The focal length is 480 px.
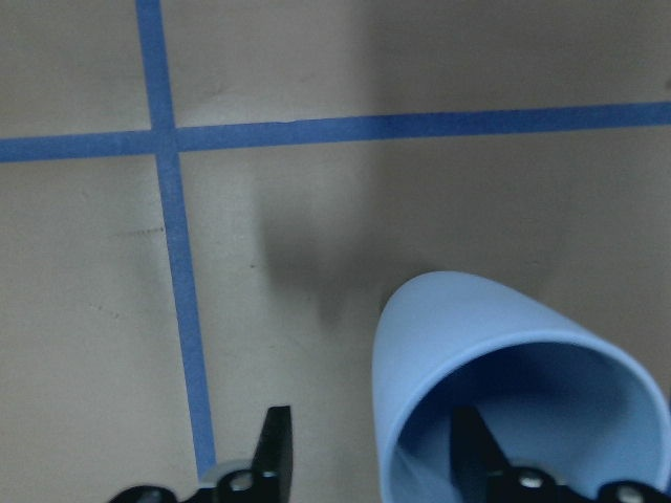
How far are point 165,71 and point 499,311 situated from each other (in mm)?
160

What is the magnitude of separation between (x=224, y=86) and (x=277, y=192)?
4.9 centimetres

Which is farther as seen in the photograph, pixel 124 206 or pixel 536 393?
pixel 124 206

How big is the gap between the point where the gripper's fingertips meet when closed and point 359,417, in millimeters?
84

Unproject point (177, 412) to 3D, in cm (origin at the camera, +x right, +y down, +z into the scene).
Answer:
(-7.9, 7.9, 23.6)

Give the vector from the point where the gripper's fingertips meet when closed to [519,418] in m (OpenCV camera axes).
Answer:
(0.057, 0.006, 0.025)

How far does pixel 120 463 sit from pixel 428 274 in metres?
0.179

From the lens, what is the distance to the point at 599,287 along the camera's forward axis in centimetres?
22.9

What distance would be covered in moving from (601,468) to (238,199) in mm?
167

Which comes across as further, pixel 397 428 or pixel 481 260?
pixel 481 260

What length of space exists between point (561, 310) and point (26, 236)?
247 millimetres

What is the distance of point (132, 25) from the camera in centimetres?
19.5

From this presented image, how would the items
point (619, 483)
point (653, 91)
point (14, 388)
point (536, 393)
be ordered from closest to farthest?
point (619, 483) → point (536, 393) → point (653, 91) → point (14, 388)

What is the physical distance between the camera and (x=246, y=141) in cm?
20.7

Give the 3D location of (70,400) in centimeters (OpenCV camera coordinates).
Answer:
(-12.9, 7.2, 23.3)

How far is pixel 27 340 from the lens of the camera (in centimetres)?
22.4

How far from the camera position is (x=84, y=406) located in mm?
233

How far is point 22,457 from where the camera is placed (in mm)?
239

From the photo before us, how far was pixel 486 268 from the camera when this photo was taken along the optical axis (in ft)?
0.736

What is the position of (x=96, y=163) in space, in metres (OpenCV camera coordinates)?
(-0.104, -0.037, 0.207)

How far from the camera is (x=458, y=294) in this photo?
169 mm

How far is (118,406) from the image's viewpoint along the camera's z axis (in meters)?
0.234

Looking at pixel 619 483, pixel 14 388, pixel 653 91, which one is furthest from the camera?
pixel 14 388

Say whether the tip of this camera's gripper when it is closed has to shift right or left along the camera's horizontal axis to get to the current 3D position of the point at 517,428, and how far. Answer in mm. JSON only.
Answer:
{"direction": "right", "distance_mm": 56}

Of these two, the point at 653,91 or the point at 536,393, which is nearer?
the point at 536,393

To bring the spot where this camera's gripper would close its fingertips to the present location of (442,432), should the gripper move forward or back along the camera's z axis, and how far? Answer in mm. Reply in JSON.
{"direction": "forward", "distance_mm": 38}

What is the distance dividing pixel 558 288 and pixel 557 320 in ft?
0.276
